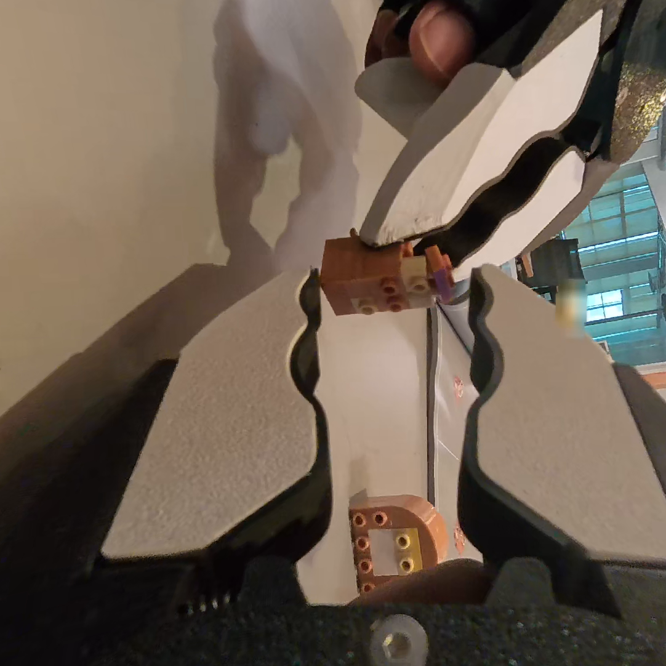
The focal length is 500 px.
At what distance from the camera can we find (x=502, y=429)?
0.253ft

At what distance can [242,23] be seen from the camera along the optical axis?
18.3cm

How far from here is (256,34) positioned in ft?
0.62

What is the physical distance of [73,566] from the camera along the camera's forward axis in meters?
0.07

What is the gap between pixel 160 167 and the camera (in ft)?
0.45

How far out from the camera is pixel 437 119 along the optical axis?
12.4 cm

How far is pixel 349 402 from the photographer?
207 mm
